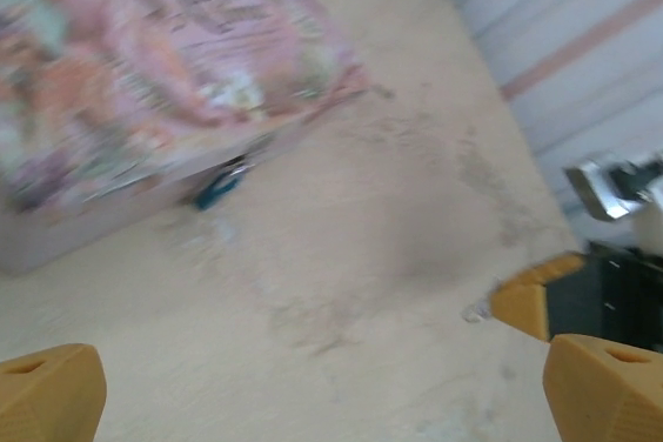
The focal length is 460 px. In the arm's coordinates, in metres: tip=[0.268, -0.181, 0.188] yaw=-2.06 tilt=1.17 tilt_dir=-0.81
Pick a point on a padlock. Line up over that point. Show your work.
Padlock: pixel (220, 186)
Spot straight below the gripper: (86, 435)
Gap right in the picture ≈ 0.029 m
Gap up in the picture ≈ 0.129 m
Picture right, in the arm's axes = (cos(yaw), sin(yaw)) = (cos(-2.06), sin(-2.06)) = (-0.470, -0.883)
Picture up, in the arm's axes = (-sin(yaw), cos(yaw)) = (0.883, -0.470)
Move = gap right × picture right + gap up × picture up = 0.029 × (-0.470, -0.883) + 0.129 × (0.883, -0.470) = (0.100, -0.086) m
Goal = tip + move = (0.268, -0.181) + (0.100, -0.086) = (0.368, -0.267) m
Distance to move = √(0.100² + (-0.086)²) = 0.132 m
Lined up already (within 0.02 m)? 0.132 ≥ 0.02, so no
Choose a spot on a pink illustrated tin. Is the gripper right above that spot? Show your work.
Pink illustrated tin: pixel (120, 53)
Spot straight below the gripper: (86, 435)
Gap right in the picture ≈ -0.049 m, after correcting for the viewing angle (in raw pixels, the point is right of the landing spot)
Gap up in the picture ≈ 0.143 m
Picture right, in the arm's axes = (cos(yaw), sin(yaw)) = (cos(-2.06), sin(-2.06)) = (-0.470, -0.883)
Picture up, in the arm's axes = (-sin(yaw), cos(yaw)) = (0.883, -0.470)
Move = gap right × picture right + gap up × picture up = -0.049 × (-0.470, -0.883) + 0.143 × (0.883, -0.470) = (0.149, -0.024) m
Goal = tip + move = (0.268, -0.181) + (0.149, -0.024) = (0.417, -0.205) m
Distance to move = √(0.149² + (-0.024)²) = 0.151 m
Lined up (within 0.02 m)? 0.151 ≥ 0.02, so no
